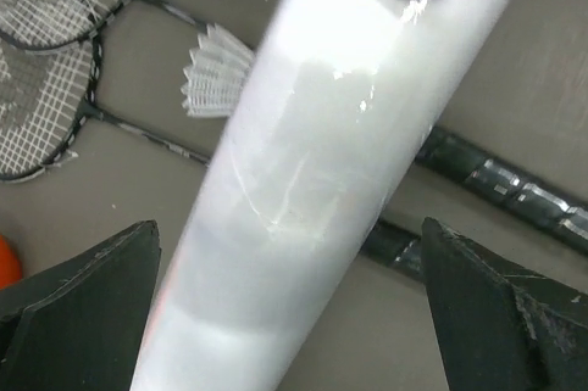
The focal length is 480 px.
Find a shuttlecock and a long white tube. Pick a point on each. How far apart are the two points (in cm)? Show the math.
Shuttlecock: pixel (217, 73), depth ≈ 30.8 cm
Long white tube: pixel (360, 65), depth ≈ 12.9 cm
Gap across the image ≈ 7.3 cm
Depth gap = 30.8 - 12.9 = 17.9 cm
Straight-line distance = √(gap across the image² + depth gap²) = √(7.3² + 17.9²) = 19.3 cm
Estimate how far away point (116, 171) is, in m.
0.390
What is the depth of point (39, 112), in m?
0.431
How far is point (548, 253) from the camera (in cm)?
25.8
